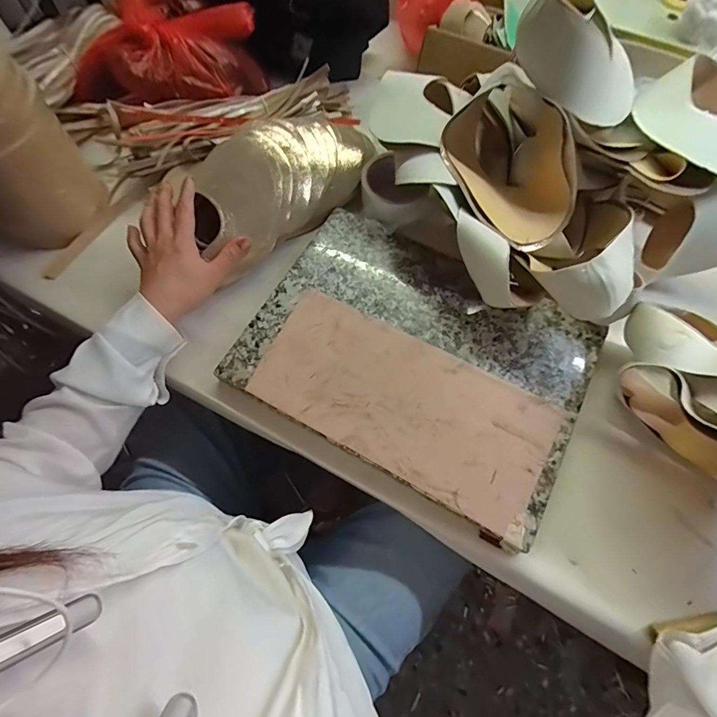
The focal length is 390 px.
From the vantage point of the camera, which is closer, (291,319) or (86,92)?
(291,319)

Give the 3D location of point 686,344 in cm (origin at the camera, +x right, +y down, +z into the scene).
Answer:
(30.8, -1.3, 36.6)

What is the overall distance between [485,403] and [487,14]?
1.822ft

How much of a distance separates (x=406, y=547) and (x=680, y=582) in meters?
0.273

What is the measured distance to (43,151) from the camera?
1.608ft

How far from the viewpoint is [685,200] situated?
43.5cm

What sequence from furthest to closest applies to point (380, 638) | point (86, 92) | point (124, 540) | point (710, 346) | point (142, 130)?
1. point (86, 92)
2. point (142, 130)
3. point (380, 638)
4. point (710, 346)
5. point (124, 540)

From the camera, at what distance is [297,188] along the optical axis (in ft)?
1.552

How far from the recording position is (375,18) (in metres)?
0.566

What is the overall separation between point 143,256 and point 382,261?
292 mm

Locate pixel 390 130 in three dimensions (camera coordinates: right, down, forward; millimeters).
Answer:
(38, -275, 470)

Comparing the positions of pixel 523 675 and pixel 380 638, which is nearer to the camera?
pixel 380 638

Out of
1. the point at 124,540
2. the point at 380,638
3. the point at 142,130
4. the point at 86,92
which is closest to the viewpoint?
the point at 124,540

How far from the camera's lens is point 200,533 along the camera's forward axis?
11.56 inches

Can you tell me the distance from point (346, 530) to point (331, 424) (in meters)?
0.178

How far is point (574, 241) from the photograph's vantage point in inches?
17.56

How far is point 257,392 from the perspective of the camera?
0.437 m

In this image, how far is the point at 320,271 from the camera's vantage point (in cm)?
49.7

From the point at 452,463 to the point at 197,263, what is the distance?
349 millimetres

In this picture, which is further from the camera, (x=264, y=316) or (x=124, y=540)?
(x=264, y=316)

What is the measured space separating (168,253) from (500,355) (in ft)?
1.257

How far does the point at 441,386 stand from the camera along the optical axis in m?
0.434

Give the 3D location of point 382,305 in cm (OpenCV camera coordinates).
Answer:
(2.9, -6.5, 47.8)
